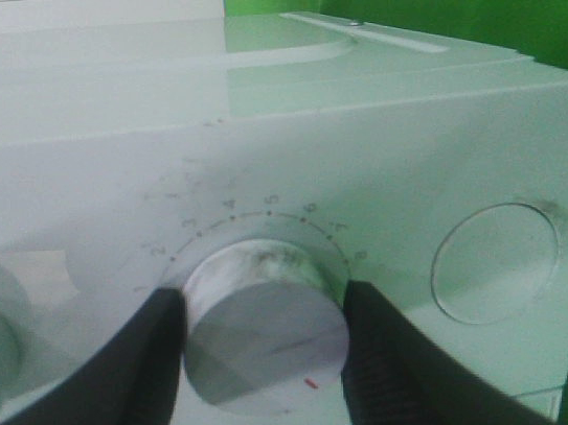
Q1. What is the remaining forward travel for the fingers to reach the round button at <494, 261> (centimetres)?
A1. 1.7 centimetres or so.

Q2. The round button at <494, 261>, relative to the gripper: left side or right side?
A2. right

